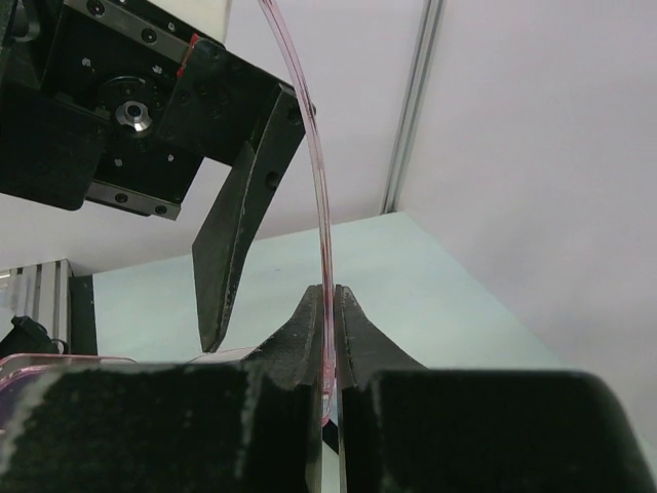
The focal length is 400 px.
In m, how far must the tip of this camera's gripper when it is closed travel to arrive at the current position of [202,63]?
0.118

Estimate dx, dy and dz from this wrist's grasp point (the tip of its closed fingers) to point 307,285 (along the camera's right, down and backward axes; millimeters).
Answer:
(-48, 52, -619)

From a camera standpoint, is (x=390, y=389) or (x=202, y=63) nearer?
(x=390, y=389)

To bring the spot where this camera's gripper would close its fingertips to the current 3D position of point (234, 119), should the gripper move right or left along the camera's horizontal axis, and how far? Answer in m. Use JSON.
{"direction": "left", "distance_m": 0.047}

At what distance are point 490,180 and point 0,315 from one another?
0.757 m

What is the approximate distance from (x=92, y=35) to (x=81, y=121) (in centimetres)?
3.6

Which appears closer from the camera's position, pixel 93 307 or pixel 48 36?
pixel 48 36

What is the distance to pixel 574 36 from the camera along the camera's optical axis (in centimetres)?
55.4

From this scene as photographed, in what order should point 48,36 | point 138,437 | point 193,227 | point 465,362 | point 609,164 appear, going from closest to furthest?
1. point 138,437
2. point 48,36
3. point 609,164
4. point 465,362
5. point 193,227

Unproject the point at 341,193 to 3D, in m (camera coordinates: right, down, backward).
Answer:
(0.020, -0.130, -0.951)

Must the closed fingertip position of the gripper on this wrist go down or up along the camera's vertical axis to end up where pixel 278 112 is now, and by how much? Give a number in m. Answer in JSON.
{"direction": "up", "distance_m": 0.082}

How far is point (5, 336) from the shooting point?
0.441m

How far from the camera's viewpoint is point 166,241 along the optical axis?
827mm

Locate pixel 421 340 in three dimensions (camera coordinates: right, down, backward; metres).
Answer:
(0.152, 0.158, -0.690)

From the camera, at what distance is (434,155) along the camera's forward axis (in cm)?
86.1

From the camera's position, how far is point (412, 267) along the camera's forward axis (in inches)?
33.07

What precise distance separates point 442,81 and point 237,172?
71.3 centimetres

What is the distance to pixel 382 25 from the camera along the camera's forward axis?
2.468 feet

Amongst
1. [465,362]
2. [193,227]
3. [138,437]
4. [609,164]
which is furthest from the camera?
[193,227]

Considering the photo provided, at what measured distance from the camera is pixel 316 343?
93mm

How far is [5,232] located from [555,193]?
3.018 feet

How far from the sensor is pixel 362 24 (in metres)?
0.734

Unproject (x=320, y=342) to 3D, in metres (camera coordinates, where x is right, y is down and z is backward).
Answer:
(-0.003, 0.022, -0.092)

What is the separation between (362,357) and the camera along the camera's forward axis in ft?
0.268

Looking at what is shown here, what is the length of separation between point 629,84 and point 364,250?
0.522m

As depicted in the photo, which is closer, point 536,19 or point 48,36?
point 48,36

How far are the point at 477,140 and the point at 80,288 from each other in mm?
773
